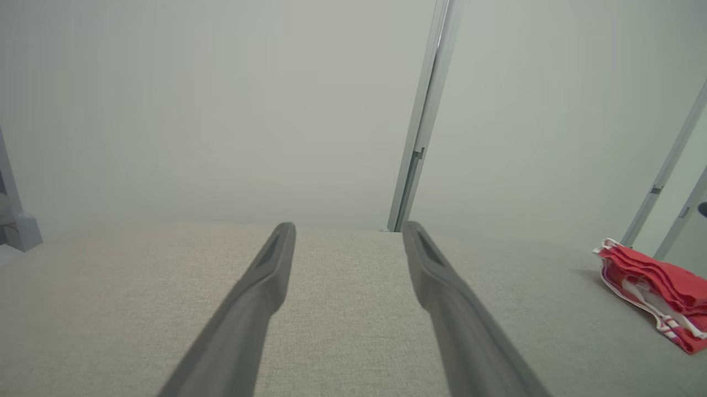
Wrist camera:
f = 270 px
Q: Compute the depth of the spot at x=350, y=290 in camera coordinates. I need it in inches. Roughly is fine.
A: 13 inches.
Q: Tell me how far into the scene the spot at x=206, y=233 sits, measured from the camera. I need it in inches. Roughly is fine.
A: 17 inches.
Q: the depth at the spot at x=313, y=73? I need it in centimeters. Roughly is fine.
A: 66 centimeters.
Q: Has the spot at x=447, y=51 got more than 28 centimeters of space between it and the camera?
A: Yes.
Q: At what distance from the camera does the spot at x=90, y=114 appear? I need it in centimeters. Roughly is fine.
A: 60 centimeters.
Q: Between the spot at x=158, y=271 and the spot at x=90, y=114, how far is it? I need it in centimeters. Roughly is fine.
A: 53 centimeters.
